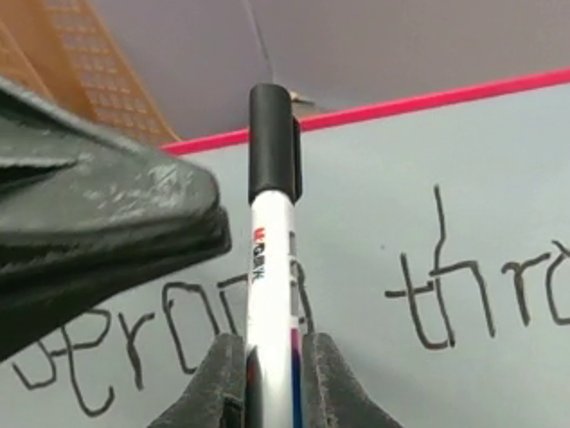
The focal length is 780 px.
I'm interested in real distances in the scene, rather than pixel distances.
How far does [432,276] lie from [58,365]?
6.94 inches

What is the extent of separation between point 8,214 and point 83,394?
0.22 m

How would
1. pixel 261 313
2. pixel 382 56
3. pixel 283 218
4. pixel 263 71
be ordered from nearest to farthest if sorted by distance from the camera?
pixel 261 313, pixel 283 218, pixel 382 56, pixel 263 71

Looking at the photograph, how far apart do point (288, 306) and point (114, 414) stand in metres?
0.23

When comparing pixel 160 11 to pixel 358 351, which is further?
pixel 160 11

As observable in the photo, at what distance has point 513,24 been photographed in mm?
704

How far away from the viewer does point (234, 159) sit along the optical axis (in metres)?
0.34

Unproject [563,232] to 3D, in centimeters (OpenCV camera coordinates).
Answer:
(10.9, 0.8, 30.5)

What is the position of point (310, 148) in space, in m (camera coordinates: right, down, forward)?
(0.010, -0.027, 0.331)

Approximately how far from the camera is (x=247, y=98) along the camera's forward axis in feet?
3.24

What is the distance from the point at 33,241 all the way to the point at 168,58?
773 millimetres

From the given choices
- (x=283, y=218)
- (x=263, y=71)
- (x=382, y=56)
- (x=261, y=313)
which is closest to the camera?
(x=261, y=313)

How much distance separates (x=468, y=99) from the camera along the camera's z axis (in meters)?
0.32

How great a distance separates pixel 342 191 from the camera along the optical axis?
1.075ft

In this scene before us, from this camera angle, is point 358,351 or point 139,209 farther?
point 358,351

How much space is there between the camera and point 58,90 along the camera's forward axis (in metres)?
0.75

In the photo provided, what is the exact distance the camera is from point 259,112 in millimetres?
195

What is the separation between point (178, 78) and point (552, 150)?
0.66m

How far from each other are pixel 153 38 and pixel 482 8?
1.182 ft

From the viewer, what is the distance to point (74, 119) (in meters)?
0.17

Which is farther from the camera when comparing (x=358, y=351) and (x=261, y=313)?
(x=358, y=351)

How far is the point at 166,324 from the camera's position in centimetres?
34.6

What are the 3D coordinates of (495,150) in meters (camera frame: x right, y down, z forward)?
(0.083, -0.025, 0.313)
